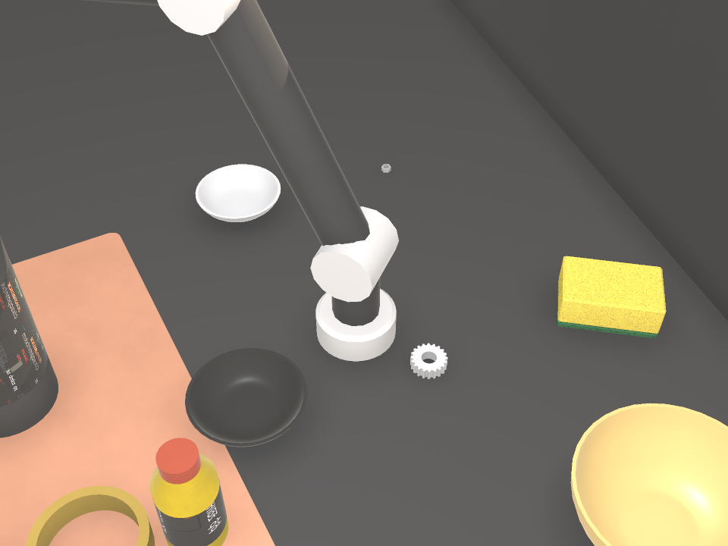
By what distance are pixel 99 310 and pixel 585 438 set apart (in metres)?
0.474

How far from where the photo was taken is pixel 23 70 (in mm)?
1164

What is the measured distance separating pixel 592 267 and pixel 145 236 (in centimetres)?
46.2

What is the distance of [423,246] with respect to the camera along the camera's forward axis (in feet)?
3.027

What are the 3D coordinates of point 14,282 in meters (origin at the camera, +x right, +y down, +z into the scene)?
(-0.274, 0.007, 0.691)

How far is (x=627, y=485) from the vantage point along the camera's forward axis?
2.343 ft

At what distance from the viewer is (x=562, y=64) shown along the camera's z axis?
103.1cm

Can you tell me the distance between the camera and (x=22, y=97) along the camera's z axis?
3.670 feet

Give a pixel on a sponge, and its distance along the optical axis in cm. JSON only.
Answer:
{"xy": [610, 296], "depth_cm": 81.8}

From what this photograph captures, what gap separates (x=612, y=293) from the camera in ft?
2.694

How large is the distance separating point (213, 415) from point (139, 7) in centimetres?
75.3

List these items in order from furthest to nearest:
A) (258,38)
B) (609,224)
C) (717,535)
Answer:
(609,224), (717,535), (258,38)

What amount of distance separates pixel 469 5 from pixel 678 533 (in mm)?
807

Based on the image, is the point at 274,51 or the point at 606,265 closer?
the point at 274,51

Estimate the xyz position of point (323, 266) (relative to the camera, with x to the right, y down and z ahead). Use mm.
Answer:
(-34, -5, 743)

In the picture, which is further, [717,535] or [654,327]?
[654,327]

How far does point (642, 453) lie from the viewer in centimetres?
72.0

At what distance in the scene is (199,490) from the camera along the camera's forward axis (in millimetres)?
625
